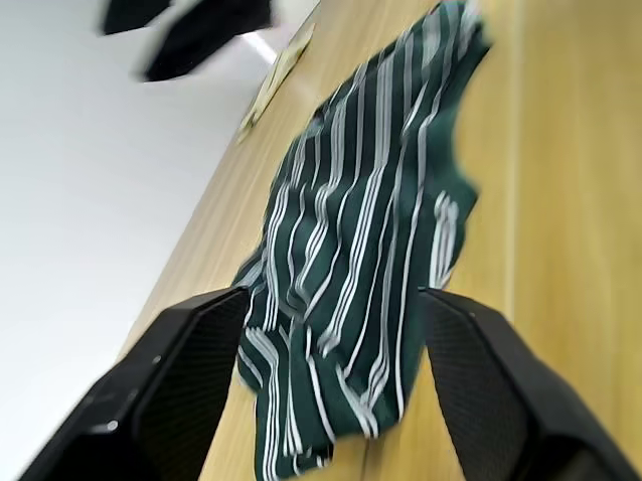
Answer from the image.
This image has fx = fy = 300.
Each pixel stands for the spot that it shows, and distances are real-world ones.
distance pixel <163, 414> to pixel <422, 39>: 29.9 cm.
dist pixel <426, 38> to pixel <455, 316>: 25.9 cm.
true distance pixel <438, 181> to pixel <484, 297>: 7.8 cm.
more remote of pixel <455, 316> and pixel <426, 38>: Pixel <426, 38>.
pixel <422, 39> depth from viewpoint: 25.5 cm.
